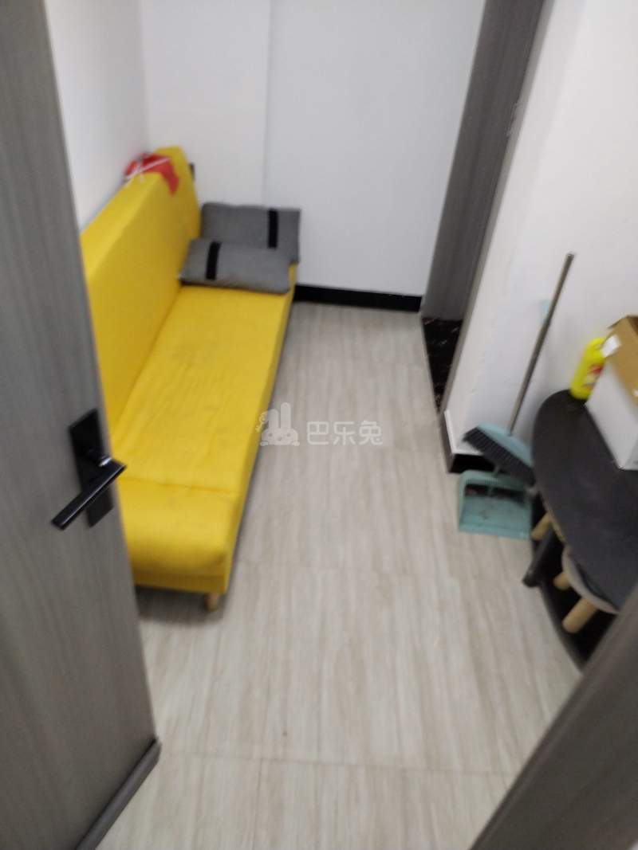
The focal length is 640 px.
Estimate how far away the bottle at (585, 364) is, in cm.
208.7
